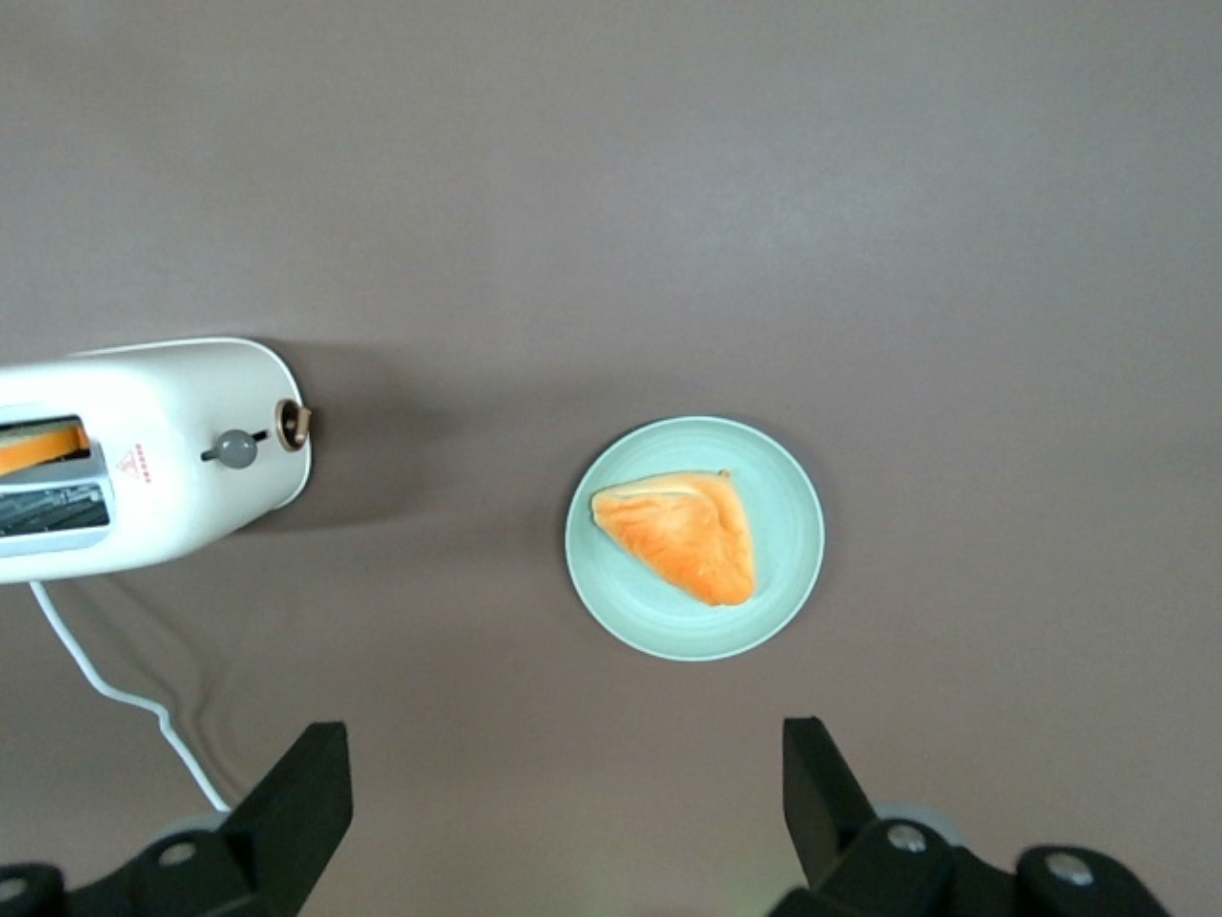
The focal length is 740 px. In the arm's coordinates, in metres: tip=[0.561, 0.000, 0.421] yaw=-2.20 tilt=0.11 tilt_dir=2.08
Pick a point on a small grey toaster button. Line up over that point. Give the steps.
Small grey toaster button: pixel (235, 447)
Going straight down, the gripper lands at: (633, 404)
Gap right in the image ≈ -0.233 m
Gap up in the image ≈ 0.000 m
Image right, in the arm's axes = (cos(yaw), sin(yaw)) = (cos(-2.20), sin(-2.20)) = (-0.589, -0.808)
Image up, in the arm's axes = (-sin(yaw), cos(yaw)) = (0.808, -0.589)
Move = gap right × image right + gap up × image up = -0.233 × (-0.589, -0.808) + 0.000 × (0.808, -0.589) = (0.137, 0.188) m
Goal = tip + move = (0.561, 0.000) + (0.137, 0.188) = (0.698, 0.188) m
Length of the move = √(0.137² + 0.188²) = 0.233 m
Lined up before moving (within 0.02 m)? 0.233 ≥ 0.02, so no
